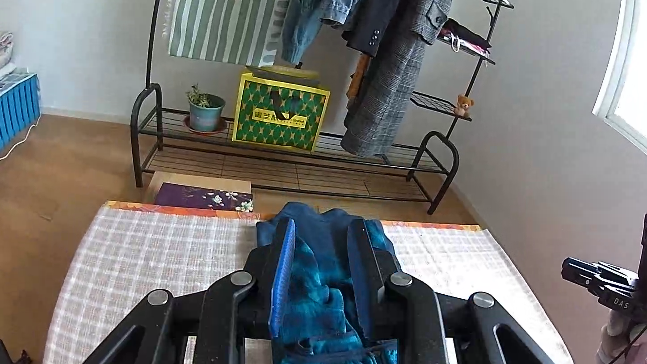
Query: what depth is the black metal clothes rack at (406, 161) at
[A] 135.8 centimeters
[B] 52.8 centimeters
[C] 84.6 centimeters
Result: A
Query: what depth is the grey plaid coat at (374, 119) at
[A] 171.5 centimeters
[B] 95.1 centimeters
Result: B
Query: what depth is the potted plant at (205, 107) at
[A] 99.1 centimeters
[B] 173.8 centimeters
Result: A
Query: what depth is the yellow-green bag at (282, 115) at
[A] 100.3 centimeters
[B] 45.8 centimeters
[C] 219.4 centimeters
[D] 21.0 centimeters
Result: A
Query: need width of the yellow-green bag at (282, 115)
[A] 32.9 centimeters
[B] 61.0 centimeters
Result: A
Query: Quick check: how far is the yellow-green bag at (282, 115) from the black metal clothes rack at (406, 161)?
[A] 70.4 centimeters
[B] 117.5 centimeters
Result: A
